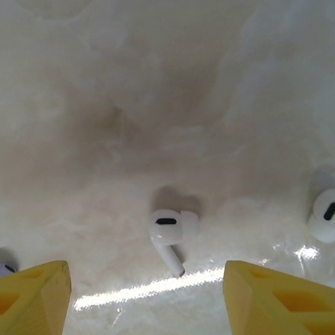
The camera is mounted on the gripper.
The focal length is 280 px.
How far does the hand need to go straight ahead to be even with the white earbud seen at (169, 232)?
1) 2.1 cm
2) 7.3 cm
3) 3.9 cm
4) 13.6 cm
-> 1
